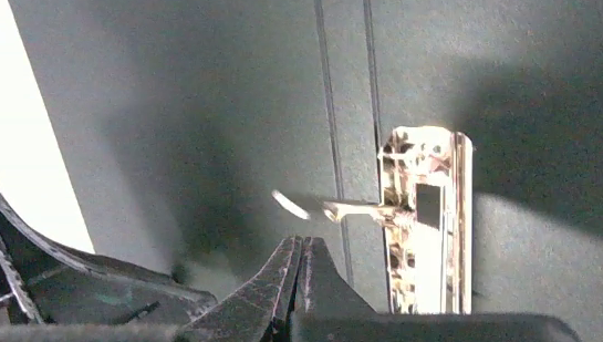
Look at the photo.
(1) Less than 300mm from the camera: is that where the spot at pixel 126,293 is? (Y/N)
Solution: Y.
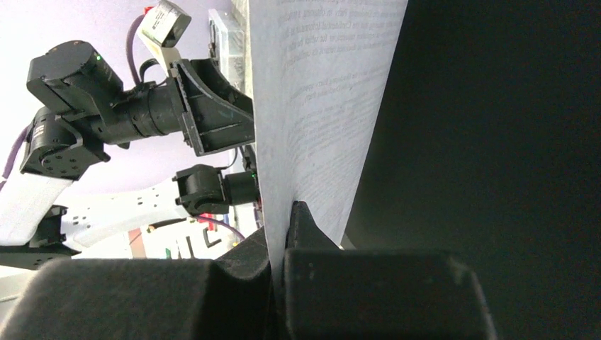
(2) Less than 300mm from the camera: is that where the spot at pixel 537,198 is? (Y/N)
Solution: Y.
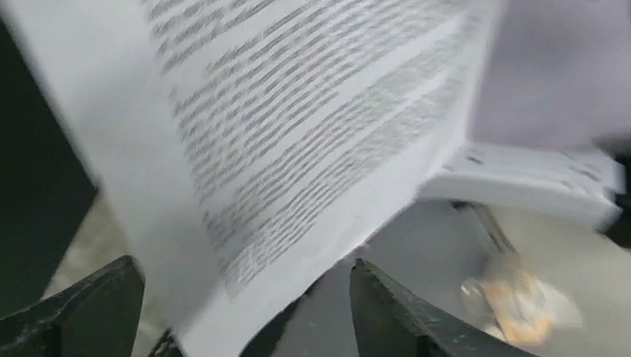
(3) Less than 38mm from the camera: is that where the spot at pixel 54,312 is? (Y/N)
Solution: N.
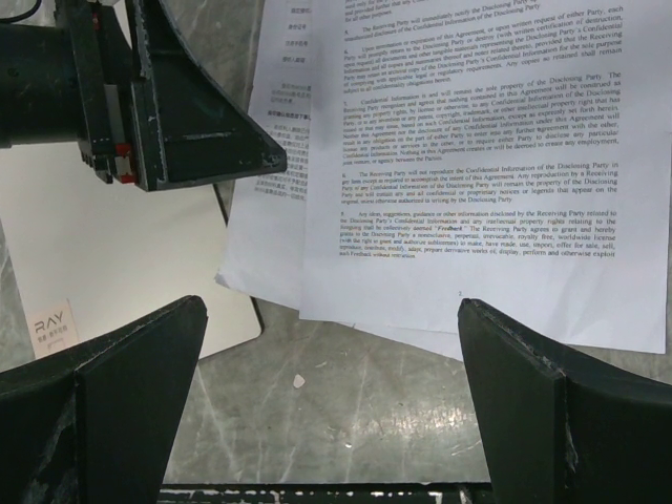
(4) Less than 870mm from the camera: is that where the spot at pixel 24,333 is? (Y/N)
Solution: Y.
